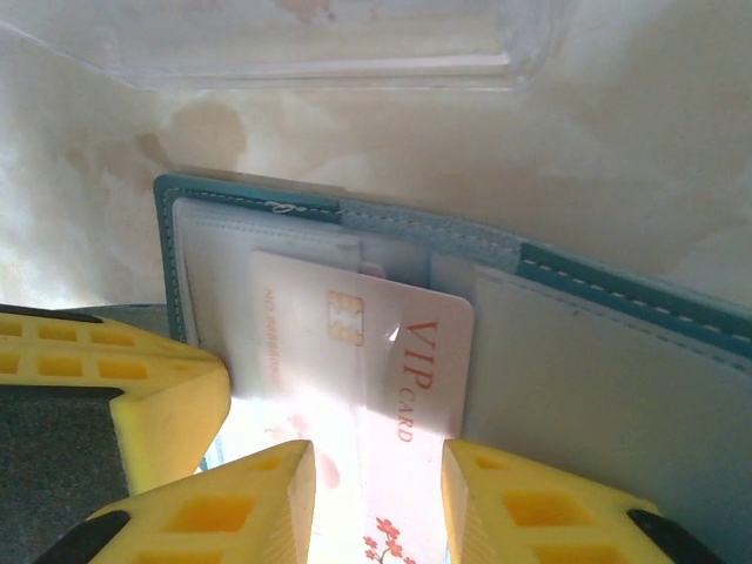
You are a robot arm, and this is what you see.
What horizontal direction, left or right, takes the card holder @ <609, 376> to the pink VIP card in this picture? Left
In the image, which vertical direction moves the gripper away from the card holder @ <609, 376>? Down
